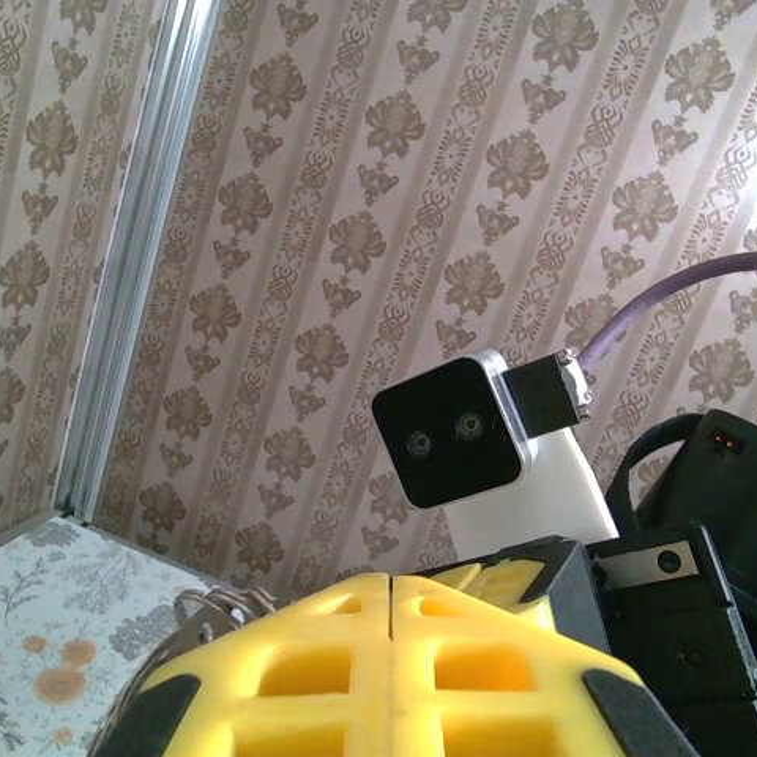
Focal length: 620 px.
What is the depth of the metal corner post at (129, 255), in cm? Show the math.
Real size ≈ 5.3 cm
Edge pixels: (109, 250), (155, 262)
Size in the image = sqrt((155 - 109)^2 + (262 - 250)^2) = 48 px
Depth = focal length * real size / size in the image = 620 * 5.3 / 48 = 68.5 cm
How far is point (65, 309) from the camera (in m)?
0.687
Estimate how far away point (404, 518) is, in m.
0.749
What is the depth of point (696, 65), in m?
0.613
